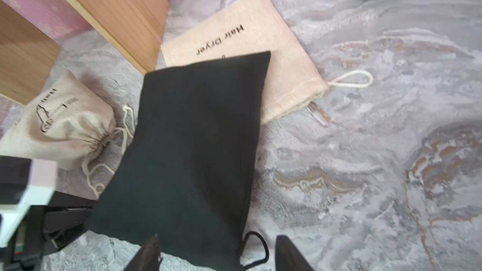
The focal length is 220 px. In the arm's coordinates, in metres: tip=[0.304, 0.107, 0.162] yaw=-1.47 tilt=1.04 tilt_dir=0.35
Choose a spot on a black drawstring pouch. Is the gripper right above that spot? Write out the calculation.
Black drawstring pouch: at (176, 194)
Where the gripper would land: (273, 256)
Gap right in the picture ≈ -0.081 m
Gap up in the picture ≈ 0.050 m
Picture right, in the arm's axes = (cos(yaw), sin(yaw)) = (cos(-1.47), sin(-1.47)) = (0.101, -0.995)
Picture up, in the arm's axes = (-sin(yaw), cos(yaw)) = (0.995, 0.101)
Move = gap right × picture right + gap up × picture up = -0.081 × (0.101, -0.995) + 0.050 × (0.995, 0.101) = (0.042, 0.086) m
Target = tip + move = (0.304, 0.107) + (0.042, 0.086) = (0.346, 0.193) m
Distance to move = √(0.042² + 0.086²) = 0.096 m
Lined up (within 0.02 m)? 0.096 ≥ 0.02, so no
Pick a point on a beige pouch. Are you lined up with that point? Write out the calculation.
Beige pouch: at (246, 29)
Where the gripper would land: (273, 256)
Gap right in the picture ≈ -0.002 m
Gap up in the picture ≈ 0.308 m
Picture right, in the arm's axes = (cos(yaw), sin(yaw)) = (cos(-1.47), sin(-1.47)) = (0.101, -0.995)
Picture up, in the arm's axes = (-sin(yaw), cos(yaw)) = (0.995, 0.101)
Move = gap right × picture right + gap up × picture up = -0.002 × (0.101, -0.995) + 0.308 × (0.995, 0.101) = (0.306, 0.033) m
Target = tip + move = (0.304, 0.107) + (0.306, 0.033) = (0.610, 0.140) m
Distance to move = √(0.306² + 0.033²) = 0.308 m
Lined up (within 0.02 m)? 0.308 ≥ 0.02, so no
